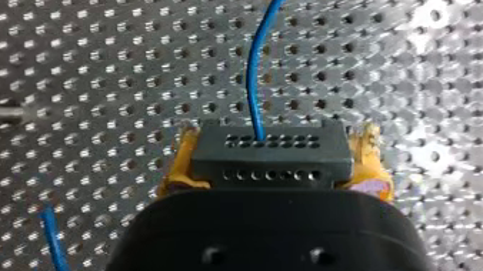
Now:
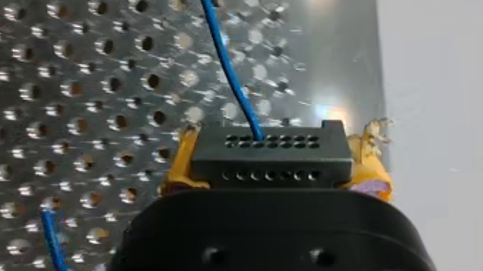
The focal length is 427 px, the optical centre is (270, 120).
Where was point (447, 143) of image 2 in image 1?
out of view
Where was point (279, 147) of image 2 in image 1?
on the gripper
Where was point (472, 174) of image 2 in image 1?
out of view
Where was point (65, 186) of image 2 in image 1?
hidden
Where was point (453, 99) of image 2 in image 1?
out of view
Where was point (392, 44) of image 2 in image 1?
out of view
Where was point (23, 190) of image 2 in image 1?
hidden
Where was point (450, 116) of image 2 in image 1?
out of view
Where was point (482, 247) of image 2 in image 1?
out of view
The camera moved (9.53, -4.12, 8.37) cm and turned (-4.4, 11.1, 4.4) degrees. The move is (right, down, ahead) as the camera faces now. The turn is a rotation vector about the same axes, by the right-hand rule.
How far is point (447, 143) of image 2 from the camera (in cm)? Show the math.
In image 1: out of view, so can't triangulate
Depth by eye ≈ 26.7 cm
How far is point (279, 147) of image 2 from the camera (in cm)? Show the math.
In image 1: it moves with the camera, so can't triangulate
Depth by eye ≈ 11.7 cm
